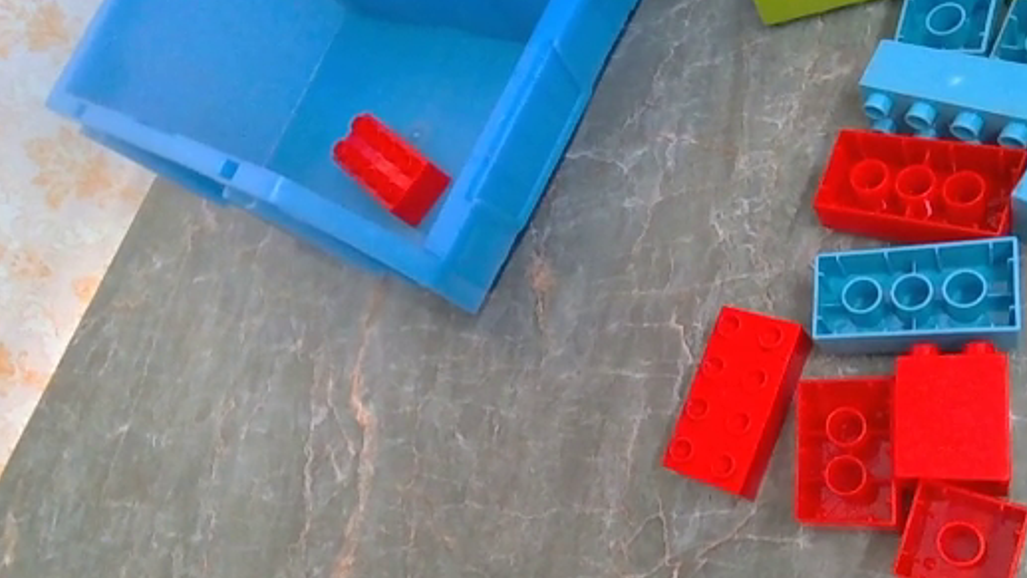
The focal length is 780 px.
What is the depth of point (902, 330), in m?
0.25
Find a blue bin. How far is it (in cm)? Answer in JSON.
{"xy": [265, 18], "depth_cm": 44.1}
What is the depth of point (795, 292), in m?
0.30
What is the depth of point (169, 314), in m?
0.48
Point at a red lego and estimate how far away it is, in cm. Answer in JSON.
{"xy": [733, 416], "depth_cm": 27.4}
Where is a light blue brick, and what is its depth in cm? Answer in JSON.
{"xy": [950, 296], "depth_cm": 25.8}
